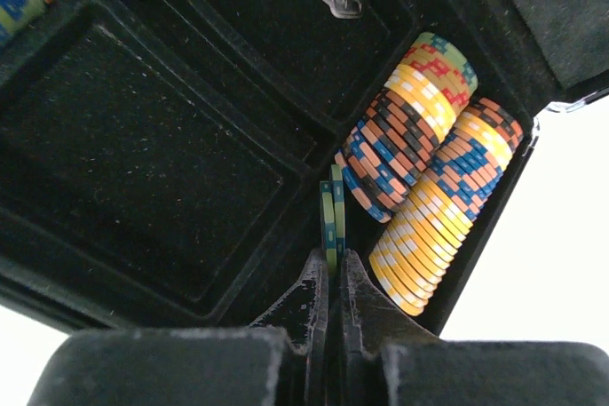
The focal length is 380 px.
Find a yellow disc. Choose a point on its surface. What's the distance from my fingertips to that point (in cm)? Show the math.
Where the fingertips would meet: pixel (335, 256), depth ~ 14.9 cm
Yellow disc: pixel (418, 283), depth ~ 17.7 cm
Forward = object depth - fingertip depth = 17.7 - 14.9 = 2.8 cm
Right of the fingertips ~ 3.8 cm
Down from the fingertips ~ 1.6 cm
Total distance = sqrt(forward**2 + right**2 + down**2) = sqrt(2.8**2 + 3.8**2 + 1.6**2) = 5.0 cm
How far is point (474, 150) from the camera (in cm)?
18.9
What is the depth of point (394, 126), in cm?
16.5
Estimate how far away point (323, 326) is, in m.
0.079
